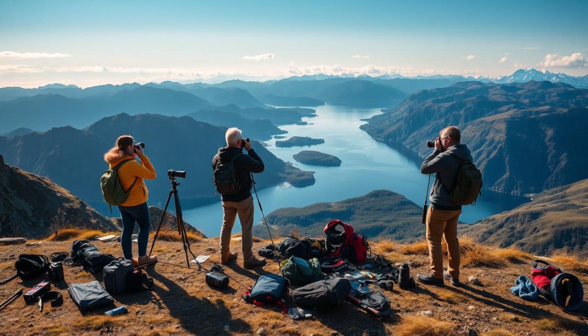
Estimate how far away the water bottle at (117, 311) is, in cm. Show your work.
Opposite edges: (105, 315), (127, 308)
Real size ≈ 37.0 cm
Size in the image = √((127 - 105)² + (315 - 308)²) = 23 px
Focal length ≈ 330 px
Distance = focal length × real size / size in the image = 330 × 37.0 / 23 = 530.9 cm
